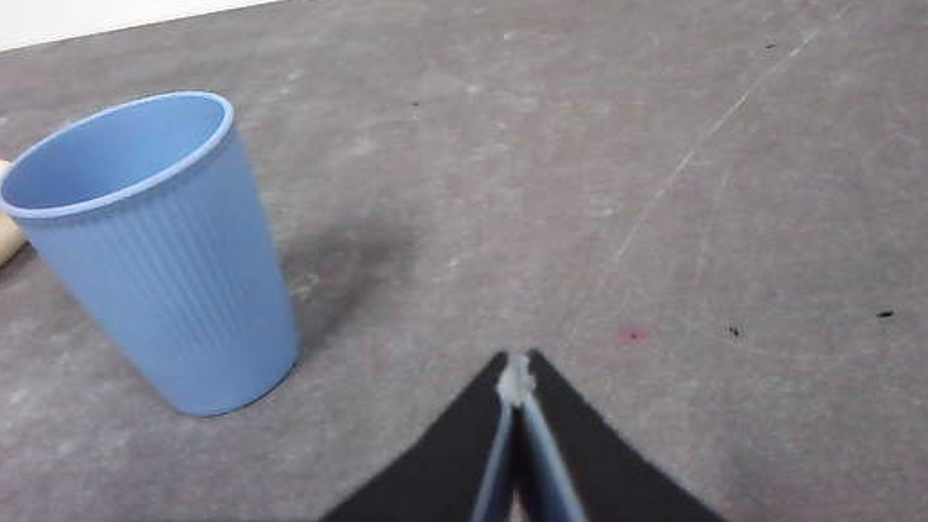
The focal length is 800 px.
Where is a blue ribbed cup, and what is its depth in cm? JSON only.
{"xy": [136, 204], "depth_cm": 25.1}
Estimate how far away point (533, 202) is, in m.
0.391
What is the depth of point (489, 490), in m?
0.094
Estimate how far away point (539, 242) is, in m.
0.364
